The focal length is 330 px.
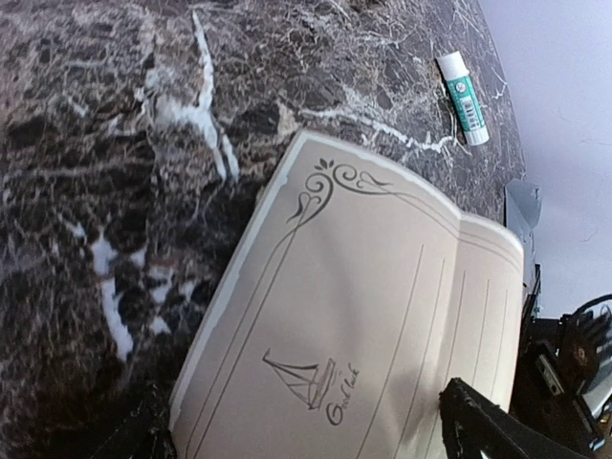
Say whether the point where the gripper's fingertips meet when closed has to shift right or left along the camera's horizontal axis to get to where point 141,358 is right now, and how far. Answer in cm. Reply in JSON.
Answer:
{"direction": "left", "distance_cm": 5.3}

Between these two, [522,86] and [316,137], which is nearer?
[316,137]

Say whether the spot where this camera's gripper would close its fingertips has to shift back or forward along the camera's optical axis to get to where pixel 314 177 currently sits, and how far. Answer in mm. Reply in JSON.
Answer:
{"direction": "forward", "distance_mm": 41}

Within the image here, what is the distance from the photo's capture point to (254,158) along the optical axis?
12.5 cm

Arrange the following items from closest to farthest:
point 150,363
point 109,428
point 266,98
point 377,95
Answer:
point 109,428
point 150,363
point 266,98
point 377,95

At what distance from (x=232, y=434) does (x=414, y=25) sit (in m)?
0.31

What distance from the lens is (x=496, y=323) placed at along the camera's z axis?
0.12m

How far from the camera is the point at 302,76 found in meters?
0.14

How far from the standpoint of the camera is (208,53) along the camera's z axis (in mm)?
112

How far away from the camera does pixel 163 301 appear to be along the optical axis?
0.326 feet

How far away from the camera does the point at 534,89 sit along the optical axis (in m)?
0.51

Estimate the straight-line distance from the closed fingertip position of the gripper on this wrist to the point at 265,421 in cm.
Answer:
1.5

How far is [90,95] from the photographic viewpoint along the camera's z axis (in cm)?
8.4

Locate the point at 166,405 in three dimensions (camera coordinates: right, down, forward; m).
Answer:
(-0.043, 0.057, 0.091)

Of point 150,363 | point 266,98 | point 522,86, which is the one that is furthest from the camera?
point 522,86

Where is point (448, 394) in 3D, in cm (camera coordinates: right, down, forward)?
(4.7, 5.1, 8.6)

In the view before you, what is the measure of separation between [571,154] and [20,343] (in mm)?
795

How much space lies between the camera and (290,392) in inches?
3.83

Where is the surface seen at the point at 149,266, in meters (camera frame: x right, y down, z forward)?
(-0.047, 0.011, 0.097)

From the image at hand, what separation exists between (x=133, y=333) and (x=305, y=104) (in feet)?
0.39

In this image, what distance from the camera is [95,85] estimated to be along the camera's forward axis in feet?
0.28

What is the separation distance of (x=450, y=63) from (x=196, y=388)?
301mm

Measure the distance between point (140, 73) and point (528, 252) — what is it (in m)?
0.62

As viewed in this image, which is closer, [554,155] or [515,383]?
[515,383]

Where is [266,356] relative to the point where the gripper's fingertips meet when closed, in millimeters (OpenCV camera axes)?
(-13, -14, 8)

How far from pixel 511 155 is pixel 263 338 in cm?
51.0
